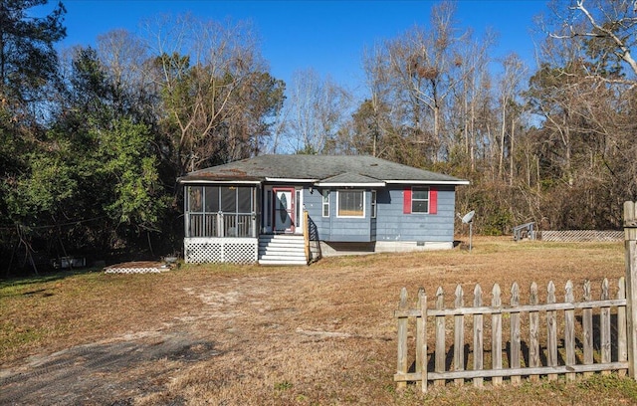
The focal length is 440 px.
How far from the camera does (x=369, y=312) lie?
8.28 meters

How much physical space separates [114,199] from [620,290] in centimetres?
1567

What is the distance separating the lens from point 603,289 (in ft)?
15.3

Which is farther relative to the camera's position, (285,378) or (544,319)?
(544,319)

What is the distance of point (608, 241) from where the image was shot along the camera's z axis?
2053 cm

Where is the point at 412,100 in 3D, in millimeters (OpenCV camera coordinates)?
(7858, -8606, 36906)

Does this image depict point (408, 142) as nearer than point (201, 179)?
No

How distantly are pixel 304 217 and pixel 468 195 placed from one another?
11.9 metres

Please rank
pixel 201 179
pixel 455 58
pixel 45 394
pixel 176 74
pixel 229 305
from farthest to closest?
1. pixel 455 58
2. pixel 176 74
3. pixel 201 179
4. pixel 229 305
5. pixel 45 394

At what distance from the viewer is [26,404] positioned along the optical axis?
15.3ft

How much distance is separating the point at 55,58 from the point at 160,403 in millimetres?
16472

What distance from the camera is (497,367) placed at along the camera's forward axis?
4.60 meters

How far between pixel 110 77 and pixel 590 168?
24.6 meters

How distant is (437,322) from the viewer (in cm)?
450

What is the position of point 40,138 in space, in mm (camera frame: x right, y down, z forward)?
(-9259, -2137, 14703)

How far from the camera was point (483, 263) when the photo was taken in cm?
1429

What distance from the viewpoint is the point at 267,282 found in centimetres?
1291

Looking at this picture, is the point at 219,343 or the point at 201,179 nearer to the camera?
the point at 219,343

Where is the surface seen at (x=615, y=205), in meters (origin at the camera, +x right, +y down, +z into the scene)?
(14.79, 0.12, 21.98)

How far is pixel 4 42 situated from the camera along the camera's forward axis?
15.3 m

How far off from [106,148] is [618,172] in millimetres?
22732

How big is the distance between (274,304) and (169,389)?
190 inches

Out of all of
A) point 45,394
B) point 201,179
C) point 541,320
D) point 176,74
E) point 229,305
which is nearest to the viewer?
point 45,394
